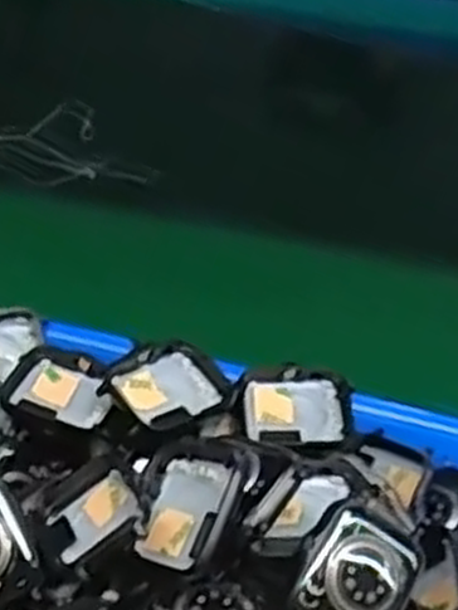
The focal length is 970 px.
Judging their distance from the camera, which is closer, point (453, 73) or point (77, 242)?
point (77, 242)

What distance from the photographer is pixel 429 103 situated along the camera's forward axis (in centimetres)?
112.4

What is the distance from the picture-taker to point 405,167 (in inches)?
45.27

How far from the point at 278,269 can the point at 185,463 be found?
338mm

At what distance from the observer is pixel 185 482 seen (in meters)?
0.321

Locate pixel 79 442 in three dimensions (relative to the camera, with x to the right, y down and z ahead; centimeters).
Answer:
(-5.5, 5.1, 35.5)

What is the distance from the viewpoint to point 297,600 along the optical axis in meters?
0.294

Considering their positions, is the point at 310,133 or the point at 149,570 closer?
the point at 149,570

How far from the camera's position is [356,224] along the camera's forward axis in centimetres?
118.2

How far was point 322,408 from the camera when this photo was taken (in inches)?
14.95

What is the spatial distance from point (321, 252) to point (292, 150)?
501 millimetres

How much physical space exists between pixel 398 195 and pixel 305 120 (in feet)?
0.469

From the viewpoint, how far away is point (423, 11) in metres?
0.716

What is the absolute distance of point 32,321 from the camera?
395 mm

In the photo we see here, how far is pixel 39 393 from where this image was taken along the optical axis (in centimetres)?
37.3

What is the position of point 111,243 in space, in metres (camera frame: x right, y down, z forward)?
(-0.076, -0.039, 0.628)

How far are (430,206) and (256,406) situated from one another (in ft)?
2.640

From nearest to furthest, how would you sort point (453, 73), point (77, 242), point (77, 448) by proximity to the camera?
point (77, 448) → point (77, 242) → point (453, 73)

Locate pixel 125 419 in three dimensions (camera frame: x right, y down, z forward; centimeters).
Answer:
(-3.8, 4.2, 35.3)

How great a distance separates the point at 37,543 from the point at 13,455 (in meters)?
0.049

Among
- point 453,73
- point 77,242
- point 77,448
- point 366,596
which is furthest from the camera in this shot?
point 453,73

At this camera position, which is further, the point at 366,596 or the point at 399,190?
the point at 399,190

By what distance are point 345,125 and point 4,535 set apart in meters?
0.886
